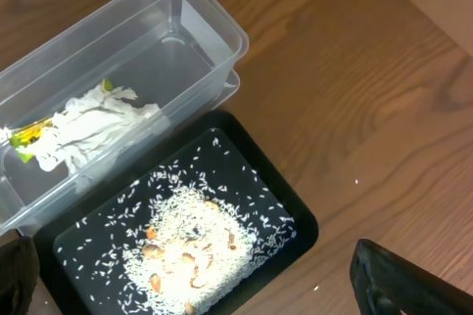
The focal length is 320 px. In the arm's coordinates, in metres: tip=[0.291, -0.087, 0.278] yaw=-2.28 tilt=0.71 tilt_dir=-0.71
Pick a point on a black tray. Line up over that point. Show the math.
Black tray: at (255, 179)
Spot straight below the gripper: (191, 249)
Gap right in the image ≈ 0.079 m
Gap up in the image ≈ 0.083 m
Image right, in the arm's axes = (cos(yaw), sin(yaw)) = (cos(-2.28), sin(-2.28)) = (-0.651, -0.759)
Image up, in the arm's axes = (-sin(yaw), cos(yaw)) = (0.759, -0.651)
Move = gap right * image right + gap up * image up = 0.079 * (-0.651, -0.759) + 0.083 * (0.759, -0.651) = (0.012, -0.114) m
New position = tip + move = (0.291, -0.087) + (0.012, -0.114) = (0.303, -0.201) m
Distance to move = sqrt(0.012^2 + (-0.114)^2) = 0.115 m
Lined up to begin with (within 0.02 m)? 0.115 >= 0.02, so no
